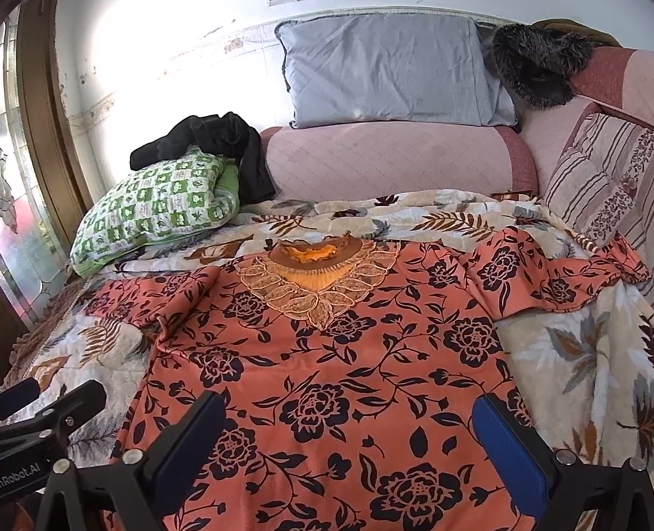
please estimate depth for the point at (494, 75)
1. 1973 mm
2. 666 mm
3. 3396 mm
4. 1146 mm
2
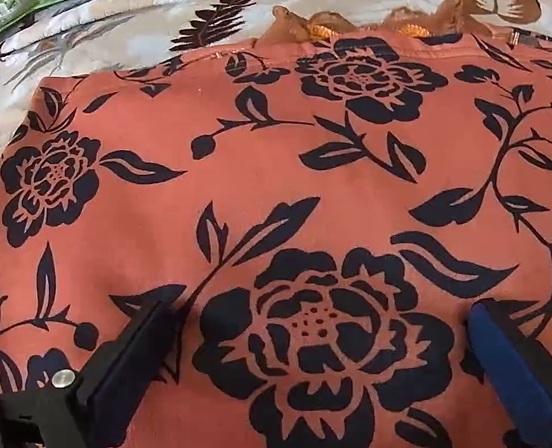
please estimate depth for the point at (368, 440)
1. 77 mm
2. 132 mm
1
